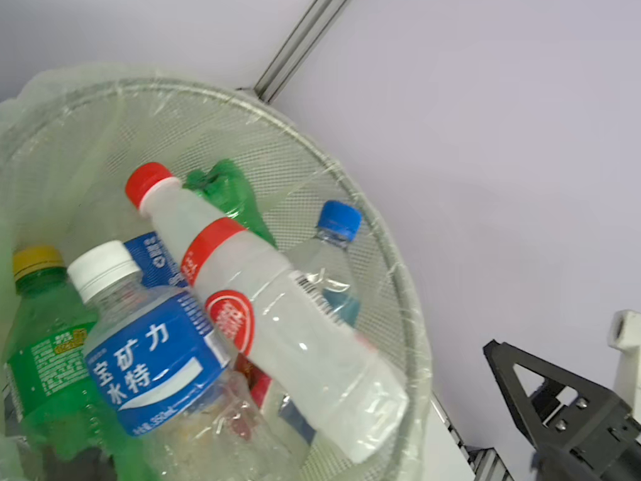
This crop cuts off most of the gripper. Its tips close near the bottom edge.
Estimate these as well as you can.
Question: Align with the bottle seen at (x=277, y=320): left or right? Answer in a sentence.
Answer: From the hand's current position, the bottle seen at (x=277, y=320) is to the left.

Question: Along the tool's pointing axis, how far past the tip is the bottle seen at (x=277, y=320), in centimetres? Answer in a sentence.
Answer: The gripper's remaining advance to be level with the bottle seen at (x=277, y=320) is 10.6 centimetres.

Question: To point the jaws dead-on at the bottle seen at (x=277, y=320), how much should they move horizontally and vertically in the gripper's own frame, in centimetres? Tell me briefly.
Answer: Move 2.5 centimetres left and 4.3 centimetres down.

